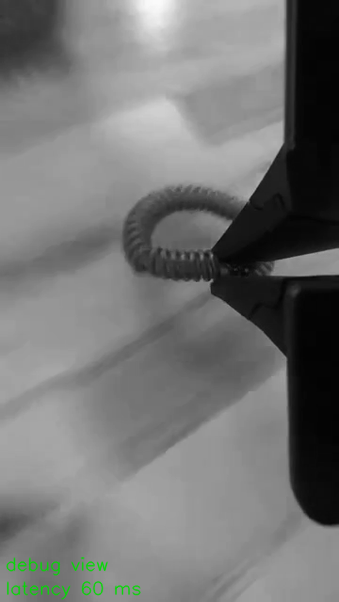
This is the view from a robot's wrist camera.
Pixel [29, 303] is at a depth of 11.0 cm.
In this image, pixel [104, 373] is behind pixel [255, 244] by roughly 3.7 cm.
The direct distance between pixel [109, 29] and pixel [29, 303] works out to 13.3 cm.
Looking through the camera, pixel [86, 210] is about 12.1 cm away.
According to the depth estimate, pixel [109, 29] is 14.1 cm from the camera.
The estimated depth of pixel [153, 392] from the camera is 11.2 cm.
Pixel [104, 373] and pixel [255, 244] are 7.1 cm apart.
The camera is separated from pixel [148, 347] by 11.5 cm.
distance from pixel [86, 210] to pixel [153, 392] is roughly 7.6 cm
